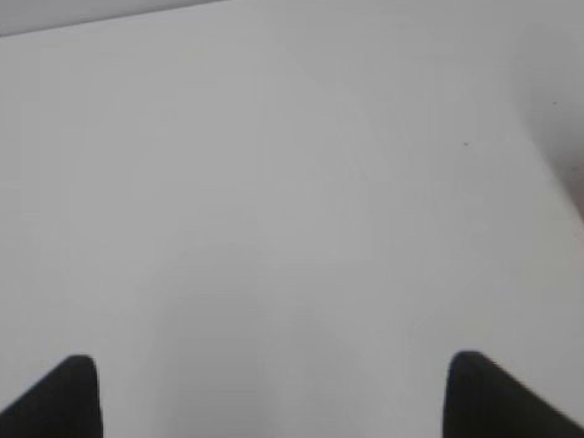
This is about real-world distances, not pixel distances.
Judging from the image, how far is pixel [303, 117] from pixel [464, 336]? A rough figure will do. Roughly 25 cm in a straight line.
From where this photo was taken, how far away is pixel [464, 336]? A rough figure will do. Looks like 40 cm.
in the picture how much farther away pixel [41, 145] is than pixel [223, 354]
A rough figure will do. Roughly 16 cm.
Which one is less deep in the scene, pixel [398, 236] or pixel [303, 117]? Going with pixel [398, 236].
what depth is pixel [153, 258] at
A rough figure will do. Roughly 46 cm from the viewpoint.
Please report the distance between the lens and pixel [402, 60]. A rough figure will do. Estimated at 59 cm.
